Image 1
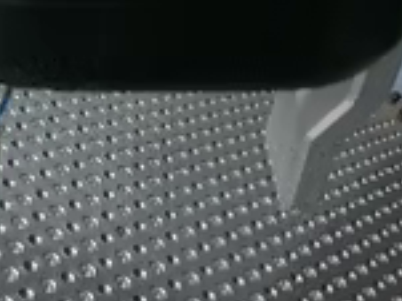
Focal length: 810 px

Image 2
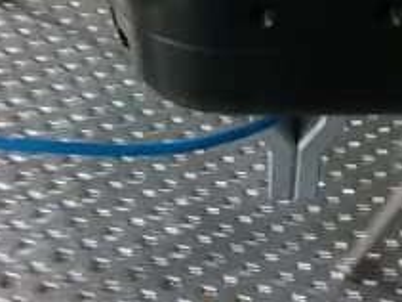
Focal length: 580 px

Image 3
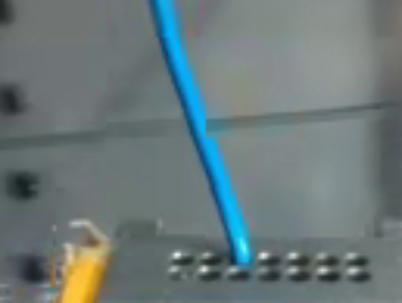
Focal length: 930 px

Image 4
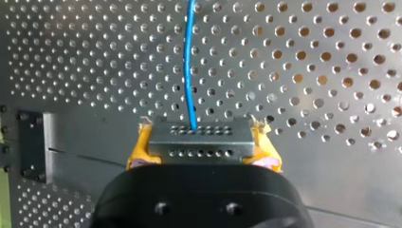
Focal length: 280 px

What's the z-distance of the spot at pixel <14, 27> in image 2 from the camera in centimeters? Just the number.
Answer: 41.5
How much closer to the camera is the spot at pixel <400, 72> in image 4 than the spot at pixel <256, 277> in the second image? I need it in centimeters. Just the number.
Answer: 9.8
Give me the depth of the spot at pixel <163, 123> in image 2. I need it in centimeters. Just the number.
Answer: 38.0
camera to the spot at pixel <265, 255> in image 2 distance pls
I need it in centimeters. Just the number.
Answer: 33.2
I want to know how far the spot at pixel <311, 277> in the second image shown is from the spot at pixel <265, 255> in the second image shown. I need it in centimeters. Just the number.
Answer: 2.9
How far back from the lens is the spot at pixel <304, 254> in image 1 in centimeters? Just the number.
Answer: 52.3
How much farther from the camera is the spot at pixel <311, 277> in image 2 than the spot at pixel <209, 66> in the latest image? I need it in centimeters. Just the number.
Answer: 4.4
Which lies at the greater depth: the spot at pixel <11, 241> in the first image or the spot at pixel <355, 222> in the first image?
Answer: spot at pixel <355, 222> in the first image
